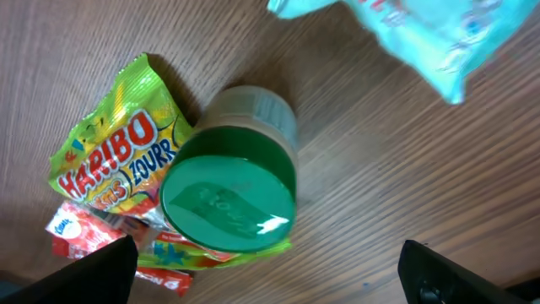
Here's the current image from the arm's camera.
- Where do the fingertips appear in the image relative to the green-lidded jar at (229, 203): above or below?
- Below.
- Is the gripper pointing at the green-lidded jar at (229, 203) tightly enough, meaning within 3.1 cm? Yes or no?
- Yes.
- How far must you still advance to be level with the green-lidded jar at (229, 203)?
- 3.3 cm.
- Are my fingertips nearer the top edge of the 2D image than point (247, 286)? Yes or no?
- Yes.
